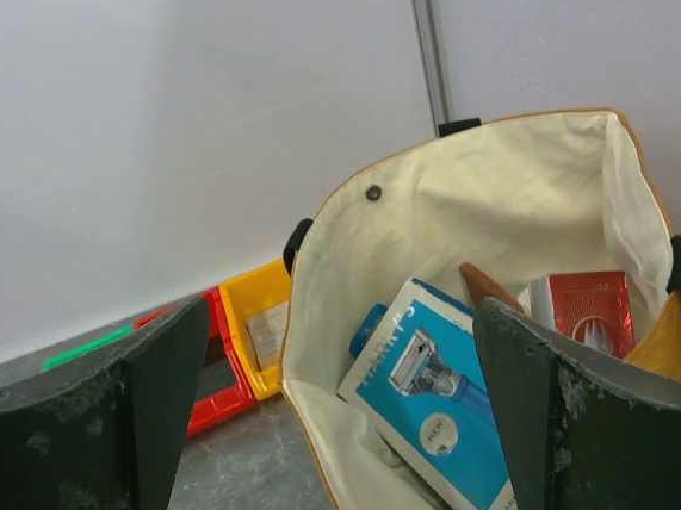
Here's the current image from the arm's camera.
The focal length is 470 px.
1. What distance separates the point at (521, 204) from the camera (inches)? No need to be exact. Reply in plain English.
Its depth is about 14in.
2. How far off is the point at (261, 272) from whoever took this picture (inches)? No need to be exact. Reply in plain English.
25in.
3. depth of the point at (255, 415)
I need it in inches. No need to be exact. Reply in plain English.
Around 21in.
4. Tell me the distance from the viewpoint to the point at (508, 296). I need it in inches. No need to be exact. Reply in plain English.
Close to 15in.
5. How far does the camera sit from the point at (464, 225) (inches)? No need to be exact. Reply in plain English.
The depth is 16in.
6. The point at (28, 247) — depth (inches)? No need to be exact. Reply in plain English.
It's roughly 29in from the lens.
